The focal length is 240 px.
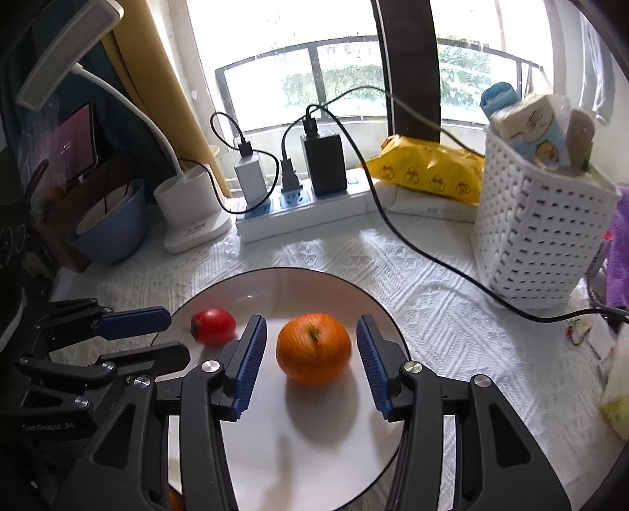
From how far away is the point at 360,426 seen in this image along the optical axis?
4.27 inches

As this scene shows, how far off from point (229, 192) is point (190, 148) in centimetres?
9.2

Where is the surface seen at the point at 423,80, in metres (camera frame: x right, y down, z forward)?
(0.139, -0.217, 0.216)

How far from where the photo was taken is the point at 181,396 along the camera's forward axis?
0.060 meters

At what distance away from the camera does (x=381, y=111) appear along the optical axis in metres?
1.437

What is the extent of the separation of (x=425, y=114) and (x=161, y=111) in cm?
35.0

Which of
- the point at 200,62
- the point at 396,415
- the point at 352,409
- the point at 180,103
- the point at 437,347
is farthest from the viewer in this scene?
the point at 200,62

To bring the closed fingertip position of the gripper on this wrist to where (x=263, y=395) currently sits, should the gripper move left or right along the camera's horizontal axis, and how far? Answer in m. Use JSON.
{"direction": "left", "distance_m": 0.031}

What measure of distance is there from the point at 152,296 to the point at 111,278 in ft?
0.391

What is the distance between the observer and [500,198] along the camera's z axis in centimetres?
12.6

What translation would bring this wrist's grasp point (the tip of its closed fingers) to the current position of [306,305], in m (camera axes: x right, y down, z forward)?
(-0.004, -0.001, 0.046)

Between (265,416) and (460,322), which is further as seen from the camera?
(460,322)

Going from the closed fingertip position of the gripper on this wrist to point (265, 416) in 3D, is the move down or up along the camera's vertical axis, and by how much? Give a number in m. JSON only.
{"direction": "down", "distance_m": 0.060}

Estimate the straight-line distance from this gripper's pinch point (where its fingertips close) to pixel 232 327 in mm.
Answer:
68

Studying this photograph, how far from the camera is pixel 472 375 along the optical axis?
117mm

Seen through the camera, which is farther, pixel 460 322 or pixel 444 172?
pixel 444 172

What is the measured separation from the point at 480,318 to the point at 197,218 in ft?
1.118

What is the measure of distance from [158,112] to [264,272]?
27.4 cm

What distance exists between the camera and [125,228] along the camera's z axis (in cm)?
26.4

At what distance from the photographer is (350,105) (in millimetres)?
1481

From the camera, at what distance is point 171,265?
0.868ft

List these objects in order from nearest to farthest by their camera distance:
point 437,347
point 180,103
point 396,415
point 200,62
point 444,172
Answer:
1. point 396,415
2. point 437,347
3. point 444,172
4. point 180,103
5. point 200,62

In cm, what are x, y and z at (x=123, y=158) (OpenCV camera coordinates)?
(-38.9, -20.4, 35.9)

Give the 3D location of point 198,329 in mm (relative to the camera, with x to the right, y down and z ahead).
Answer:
(-77, 50, 149)

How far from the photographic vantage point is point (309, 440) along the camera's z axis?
4.24 inches

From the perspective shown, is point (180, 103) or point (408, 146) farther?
point (180, 103)

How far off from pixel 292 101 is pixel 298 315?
1796 mm
